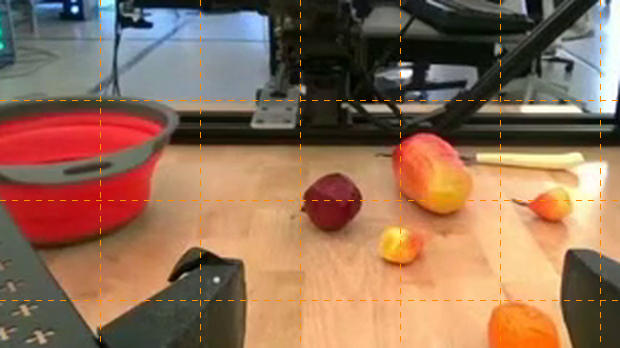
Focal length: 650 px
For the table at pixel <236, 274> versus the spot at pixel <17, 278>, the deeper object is the spot at pixel <17, 278>.
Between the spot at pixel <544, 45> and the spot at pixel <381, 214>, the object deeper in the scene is the spot at pixel <544, 45>.
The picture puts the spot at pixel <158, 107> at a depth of sixty-two centimetres.
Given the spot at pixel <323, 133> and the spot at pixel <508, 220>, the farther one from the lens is the spot at pixel <323, 133>.
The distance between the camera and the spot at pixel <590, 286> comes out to nine centimetres.
